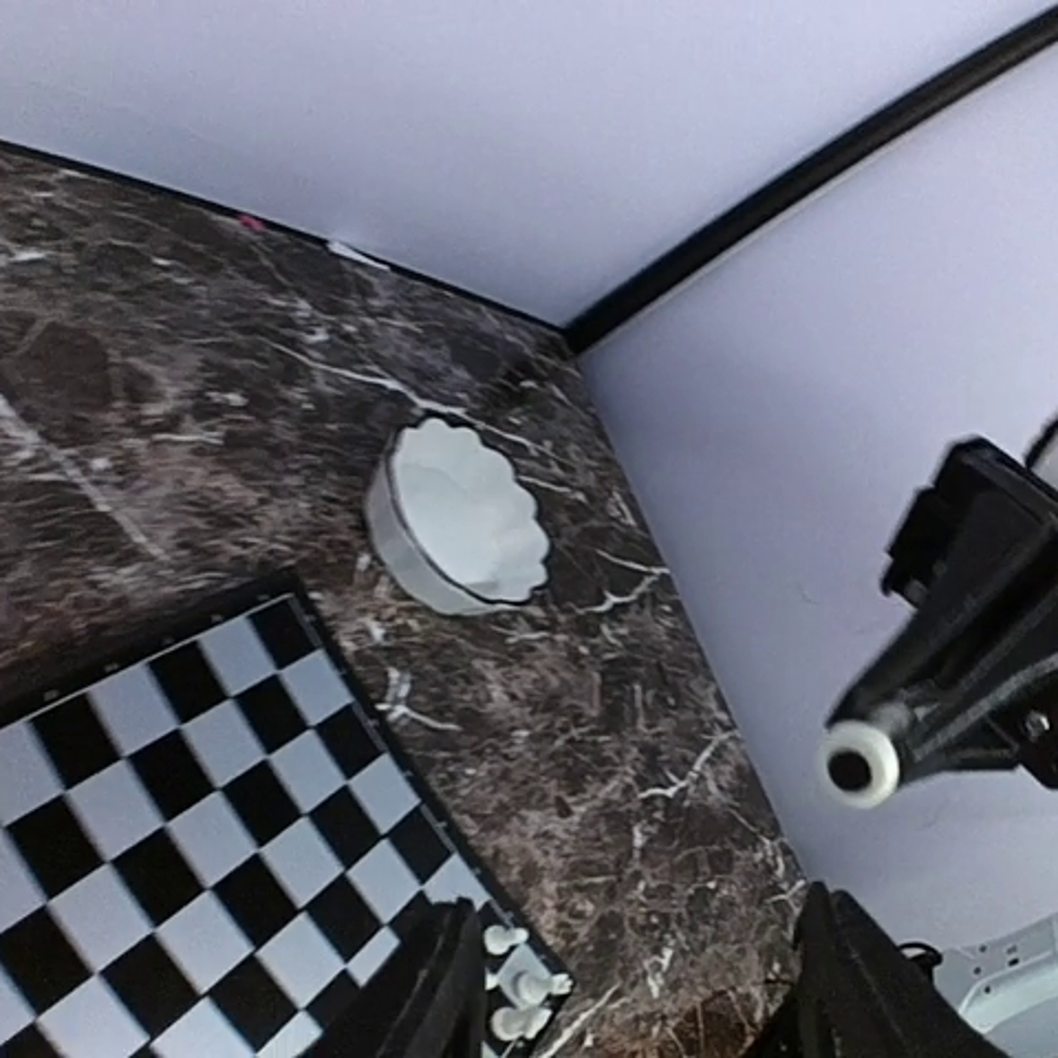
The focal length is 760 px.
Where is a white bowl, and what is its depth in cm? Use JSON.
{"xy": [455, 530], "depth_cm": 51.3}
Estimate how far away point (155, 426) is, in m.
0.354
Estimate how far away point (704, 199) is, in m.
0.761
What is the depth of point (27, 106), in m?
0.322
